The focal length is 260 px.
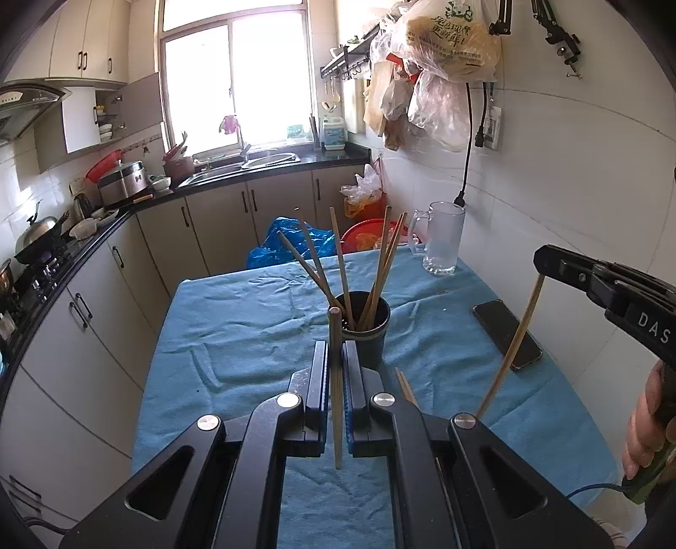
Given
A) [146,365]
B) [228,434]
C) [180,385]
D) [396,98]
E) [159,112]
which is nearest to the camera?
[228,434]

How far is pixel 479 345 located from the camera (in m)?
0.392

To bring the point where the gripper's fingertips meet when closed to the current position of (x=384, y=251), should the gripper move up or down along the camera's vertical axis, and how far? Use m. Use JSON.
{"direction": "up", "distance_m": 0.075}

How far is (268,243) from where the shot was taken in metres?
0.976

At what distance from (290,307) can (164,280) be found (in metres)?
1.455

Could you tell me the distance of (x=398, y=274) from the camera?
0.569 meters

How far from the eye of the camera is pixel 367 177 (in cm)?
118.8

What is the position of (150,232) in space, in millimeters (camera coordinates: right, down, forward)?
(-1124, -298, 1265)

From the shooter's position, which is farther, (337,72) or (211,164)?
(211,164)

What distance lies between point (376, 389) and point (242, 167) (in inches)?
64.37

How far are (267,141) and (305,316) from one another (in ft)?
5.684

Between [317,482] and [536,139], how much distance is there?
733 mm

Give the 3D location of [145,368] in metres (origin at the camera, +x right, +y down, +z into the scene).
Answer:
(-1.020, 0.470, 1.064)

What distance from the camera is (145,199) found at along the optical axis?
1158mm

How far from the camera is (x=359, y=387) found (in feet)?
0.282

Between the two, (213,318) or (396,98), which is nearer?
(213,318)

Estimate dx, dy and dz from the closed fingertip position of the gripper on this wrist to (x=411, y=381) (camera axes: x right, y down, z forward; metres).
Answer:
(0.112, 0.113, 0.222)

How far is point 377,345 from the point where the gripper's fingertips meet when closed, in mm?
220

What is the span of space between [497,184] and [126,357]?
1604 millimetres

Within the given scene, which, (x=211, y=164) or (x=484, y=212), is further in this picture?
(x=211, y=164)

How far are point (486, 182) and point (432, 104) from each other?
0.870ft

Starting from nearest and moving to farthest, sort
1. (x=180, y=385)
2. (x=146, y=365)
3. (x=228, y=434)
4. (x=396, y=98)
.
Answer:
(x=228, y=434), (x=180, y=385), (x=396, y=98), (x=146, y=365)

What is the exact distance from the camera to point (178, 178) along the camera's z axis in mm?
1417

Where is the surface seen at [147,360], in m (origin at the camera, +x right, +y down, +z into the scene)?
(-1.036, 0.433, 1.108)

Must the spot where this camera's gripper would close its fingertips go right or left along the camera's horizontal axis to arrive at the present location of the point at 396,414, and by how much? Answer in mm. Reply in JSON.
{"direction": "right", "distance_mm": 19}

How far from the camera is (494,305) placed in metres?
0.453

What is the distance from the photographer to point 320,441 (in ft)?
0.216
